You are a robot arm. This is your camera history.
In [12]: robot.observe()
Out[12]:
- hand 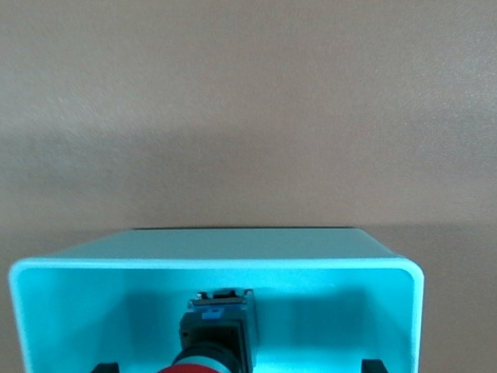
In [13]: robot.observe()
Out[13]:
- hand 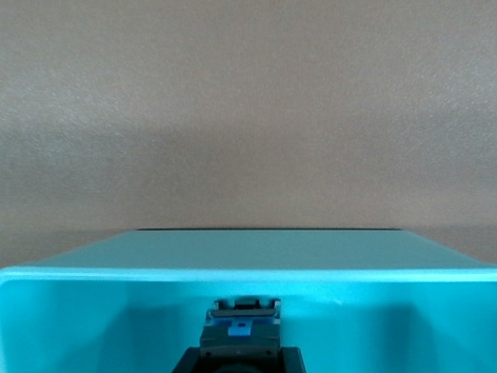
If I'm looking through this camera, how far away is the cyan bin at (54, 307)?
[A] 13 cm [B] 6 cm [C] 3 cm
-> [A] 13 cm
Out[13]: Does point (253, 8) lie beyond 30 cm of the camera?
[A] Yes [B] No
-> [B] No
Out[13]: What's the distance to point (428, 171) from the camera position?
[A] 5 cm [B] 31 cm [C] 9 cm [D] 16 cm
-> [D] 16 cm
